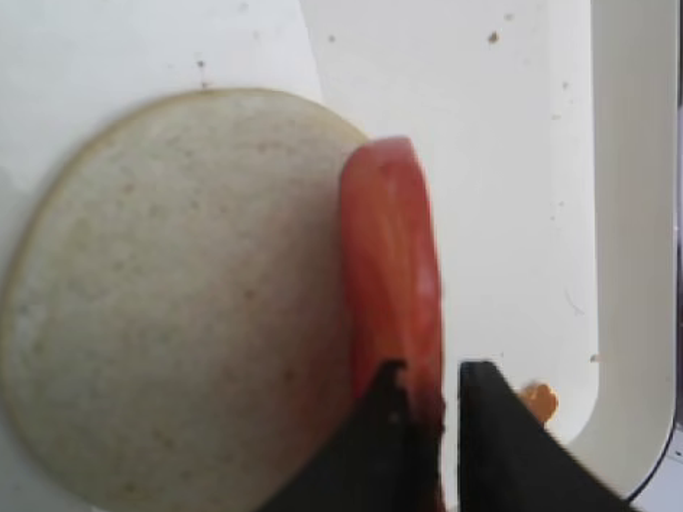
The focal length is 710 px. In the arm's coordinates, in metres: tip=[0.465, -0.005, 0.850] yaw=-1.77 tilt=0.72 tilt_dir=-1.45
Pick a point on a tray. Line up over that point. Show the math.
Tray: at (634, 224)
Where the gripper would land: (305, 350)
Error right in the picture ~ 0.112 m
Error up in the picture ~ 0.018 m
Picture right, in the arm's axes = (cos(yaw), sin(yaw)) = (cos(-1.77), sin(-1.77)) = (-0.198, -0.980)
Picture up, in the arm's axes = (-sin(yaw), cos(yaw)) = (0.980, -0.198)
Move = error right * picture right + error up * picture up = 0.112 * (-0.198, -0.980) + 0.018 * (0.980, -0.198) = (-0.005, -0.113) m
Target = tip + move = (0.465, -0.005) + (-0.005, -0.113) = (0.460, -0.118) m
Length of the move = sqrt((-0.005)**2 + (-0.113)**2) = 0.113 m
Lined up already (within 0.02 m)? 0.113 >= 0.02, so no
